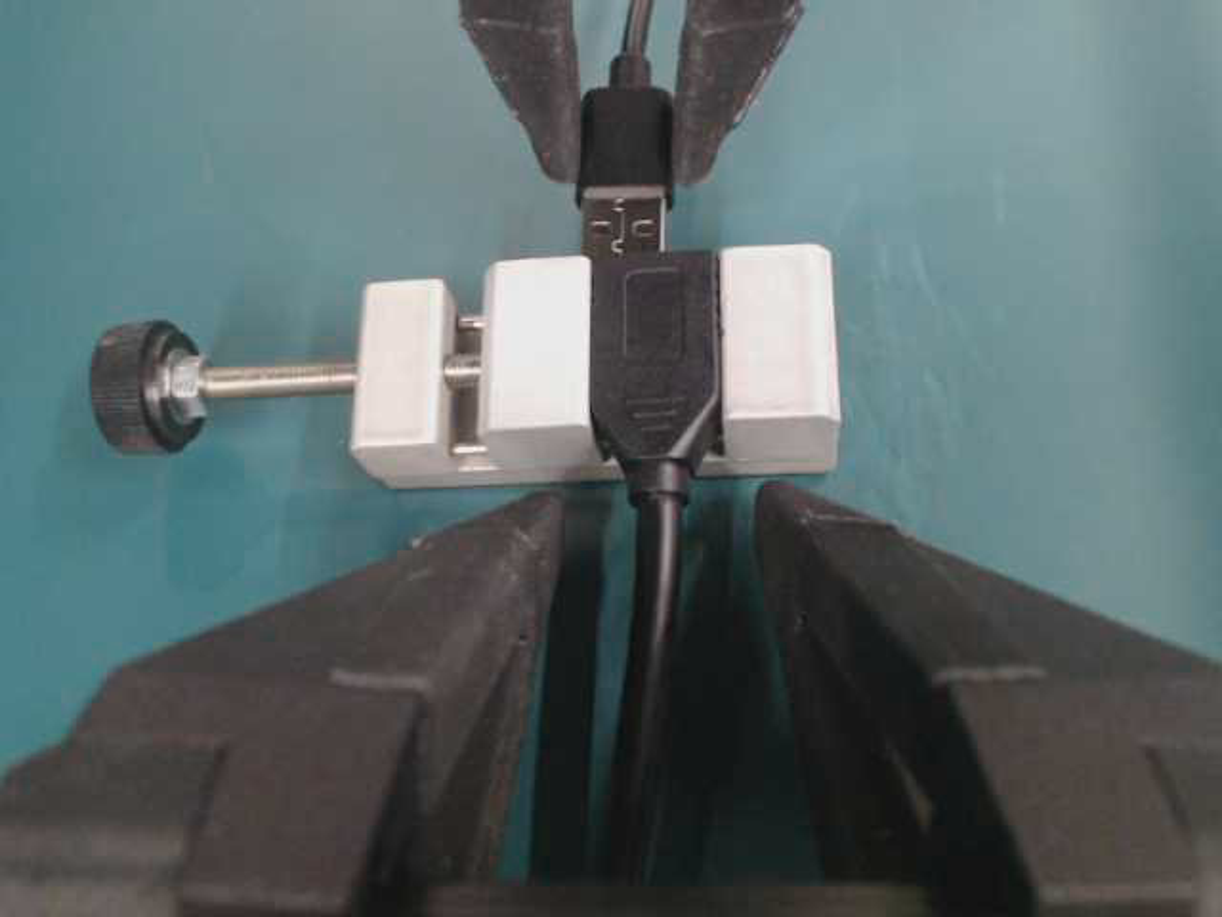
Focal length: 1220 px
- Camera-to-white clamp block at <401, 409> range?
[A] 14.7 cm
[B] 1.5 cm
[C] 6.8 cm
[D] 3.2 cm
- [A]
- I'm about to grab the white clamp block at <401, 409>. How wide is it?
- 1.1 cm
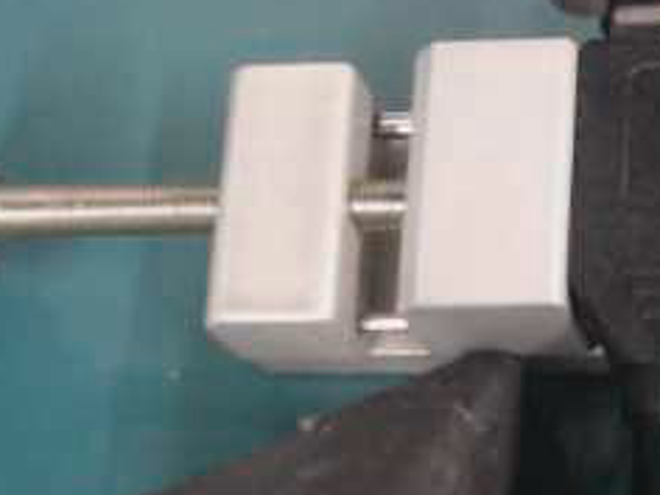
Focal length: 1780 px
- Camera-to-white clamp block at <488, 185> range?
[A] 28.4 cm
[B] 13.5 cm
- [B]
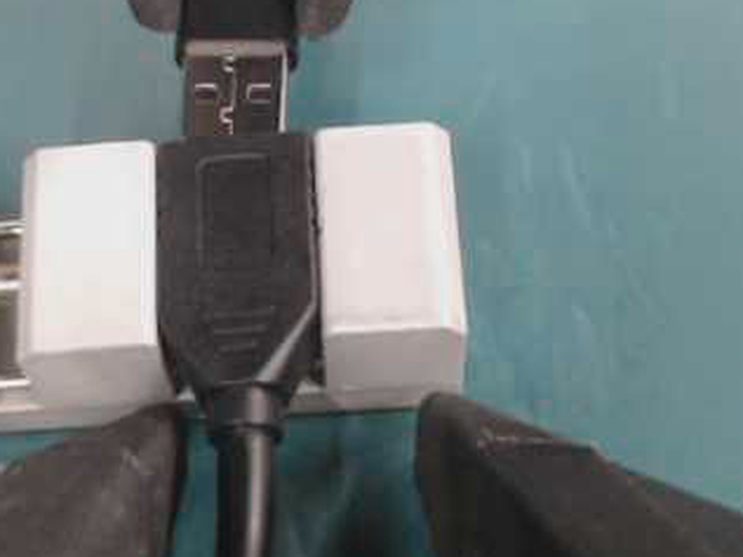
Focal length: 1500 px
- Camera-to-white block at <384, 179> range?
[A] 20.6 cm
[B] 29.8 cm
[C] 43.2 cm
[D] 14.2 cm
- [D]
